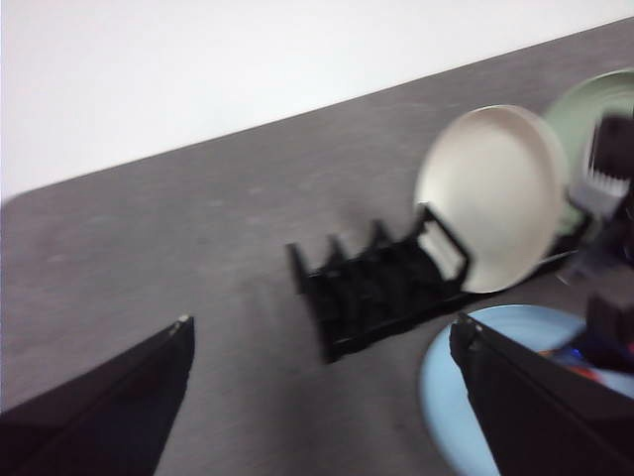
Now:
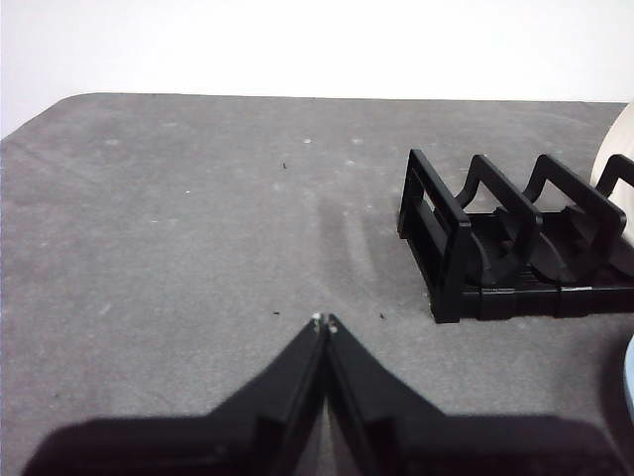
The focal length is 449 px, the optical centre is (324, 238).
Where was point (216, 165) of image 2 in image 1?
[149, 258]
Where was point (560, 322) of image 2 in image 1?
[399, 338]
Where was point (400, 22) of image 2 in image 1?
[261, 60]
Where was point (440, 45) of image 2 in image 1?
[301, 67]
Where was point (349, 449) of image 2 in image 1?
on the gripper
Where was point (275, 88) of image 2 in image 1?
[174, 142]
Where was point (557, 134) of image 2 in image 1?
[410, 130]
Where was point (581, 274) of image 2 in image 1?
[408, 307]
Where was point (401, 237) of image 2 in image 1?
[299, 293]
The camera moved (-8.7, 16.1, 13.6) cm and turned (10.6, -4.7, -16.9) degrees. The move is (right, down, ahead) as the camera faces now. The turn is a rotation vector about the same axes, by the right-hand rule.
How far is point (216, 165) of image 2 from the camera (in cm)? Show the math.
In image 1: (149, 258)
Lens distortion: small
Without the rotation = (149, 258) rotated by (-10.6, 4.7, 16.9) degrees = (177, 293)
Disparity in y = 293 - 165 = 128 px
Pixels from centre = 293 - 238 = 55 px
Depth = (focal length × move down - pixels from centre × move ahead) / disparity = (449 × 16.1 - 55 × 13.6) / 128 = (7228.9 - 748) / 128 = 6480.9 / 128 = 50.6 cm
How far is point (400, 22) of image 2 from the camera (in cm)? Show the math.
In image 1: (261, 60)
Lens distortion: small
Without the rotation = (261, 60) rotated by (-10.6, 4.7, 16.9) degrees = (340, 145)
Disparity in y = 145 - 22 = 123 px
Pixels from centre = 145 - 238 = -93 px
Depth = (focal length × move down - pixels from centre × move ahead) / disparity = (449 × 16.1 - (-93) × 13.6) / 123 = (7228.9 - (-1264.8)) / 123 = 8493.7 / 123 = 69.1 cm
